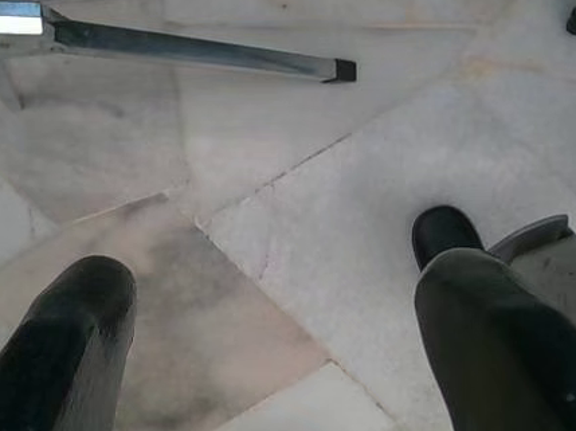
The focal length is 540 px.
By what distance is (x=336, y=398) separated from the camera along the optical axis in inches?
25.39

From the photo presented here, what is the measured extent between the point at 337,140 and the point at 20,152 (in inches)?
15.71

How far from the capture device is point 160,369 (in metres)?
0.67

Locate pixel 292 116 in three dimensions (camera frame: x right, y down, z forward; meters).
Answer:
(0.004, -0.112, 0.629)

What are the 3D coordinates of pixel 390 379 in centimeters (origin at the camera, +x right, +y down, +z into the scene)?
(11.9, 19.2, 63.5)

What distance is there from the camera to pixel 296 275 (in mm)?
640

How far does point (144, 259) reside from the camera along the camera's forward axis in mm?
661

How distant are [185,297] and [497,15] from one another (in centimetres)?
46.6

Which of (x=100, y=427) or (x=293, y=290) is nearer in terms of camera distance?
(x=100, y=427)

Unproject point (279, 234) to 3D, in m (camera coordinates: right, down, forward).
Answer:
(-0.010, 0.023, 0.639)

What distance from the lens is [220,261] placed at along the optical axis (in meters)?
0.65

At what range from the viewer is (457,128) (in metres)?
0.61

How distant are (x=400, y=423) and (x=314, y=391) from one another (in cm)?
10.6

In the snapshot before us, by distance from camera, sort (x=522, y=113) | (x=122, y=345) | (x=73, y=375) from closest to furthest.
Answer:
(x=73, y=375) → (x=122, y=345) → (x=522, y=113)

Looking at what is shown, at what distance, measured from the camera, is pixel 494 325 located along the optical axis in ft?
0.25

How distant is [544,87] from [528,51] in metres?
0.04

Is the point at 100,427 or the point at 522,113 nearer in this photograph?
the point at 100,427

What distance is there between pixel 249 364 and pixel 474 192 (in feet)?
1.08

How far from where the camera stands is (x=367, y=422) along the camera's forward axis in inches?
25.29

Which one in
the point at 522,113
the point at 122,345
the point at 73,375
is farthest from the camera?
the point at 522,113

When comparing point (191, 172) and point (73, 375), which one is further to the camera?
point (191, 172)

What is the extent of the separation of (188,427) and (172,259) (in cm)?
22.1

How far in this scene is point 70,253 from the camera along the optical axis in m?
0.67
